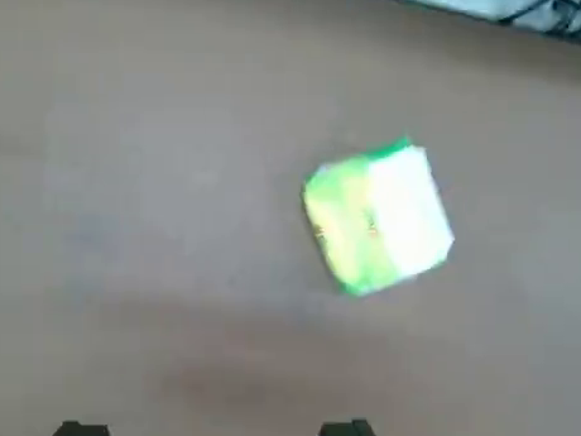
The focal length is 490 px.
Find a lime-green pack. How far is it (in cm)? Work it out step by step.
Pixel: (379, 219)
Opposite edges: (356, 155), (398, 282)
Apparent span = √((398 - 356)² + (282 - 155)²) = 134 px
True span ≈ 12.7 cm
Distance = focal length × true span / apparent span = 490 × 12.7 / 134 = 46.4 cm
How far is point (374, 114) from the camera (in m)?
0.516
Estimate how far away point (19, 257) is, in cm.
49.7
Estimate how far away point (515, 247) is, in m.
0.537
